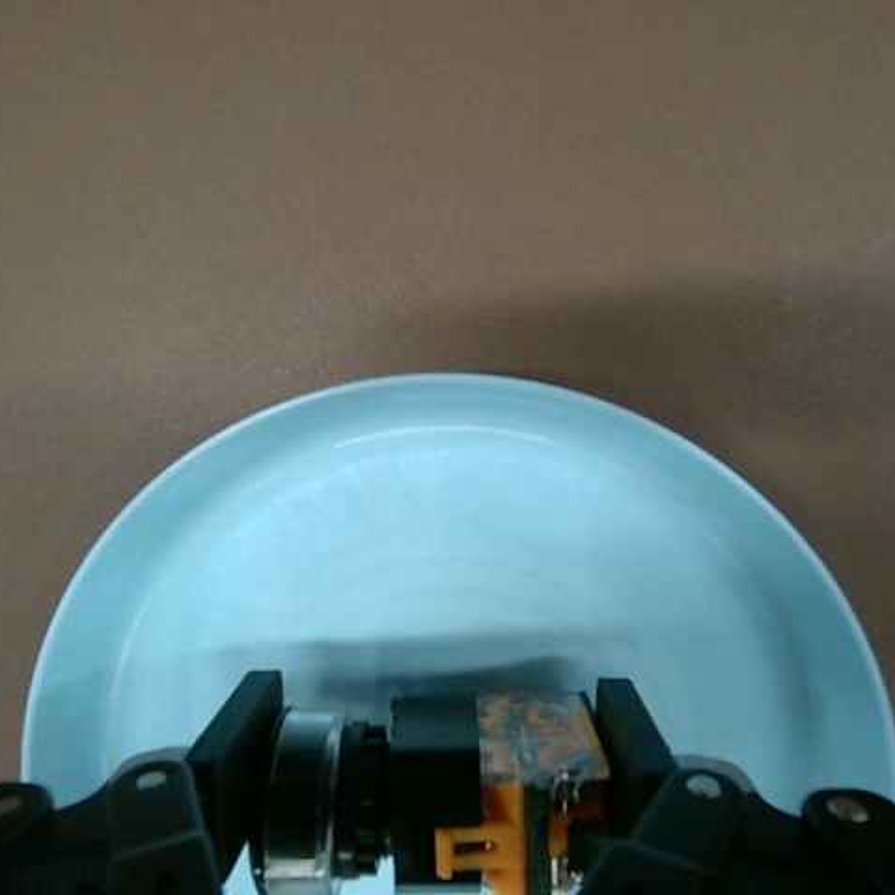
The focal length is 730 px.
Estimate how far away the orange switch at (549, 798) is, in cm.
13.4
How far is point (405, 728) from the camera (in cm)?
14.1
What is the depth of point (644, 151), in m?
0.15
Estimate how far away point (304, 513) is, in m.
0.15
